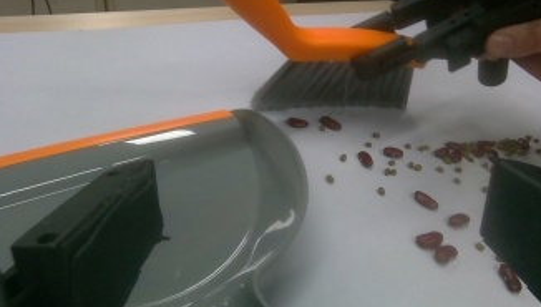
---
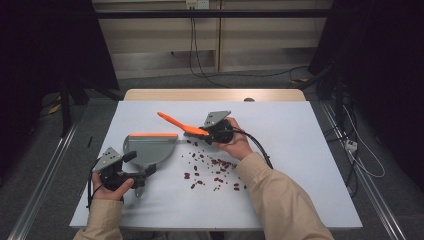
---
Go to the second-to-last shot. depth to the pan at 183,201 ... 20.4 cm.
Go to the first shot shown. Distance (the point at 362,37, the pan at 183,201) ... 16.3 cm.
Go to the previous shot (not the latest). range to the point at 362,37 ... 24.9 cm.
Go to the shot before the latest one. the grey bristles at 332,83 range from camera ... 29.0 cm.
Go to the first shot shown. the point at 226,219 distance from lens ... 19.9 cm.
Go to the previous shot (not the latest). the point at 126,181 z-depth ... 7.9 cm.
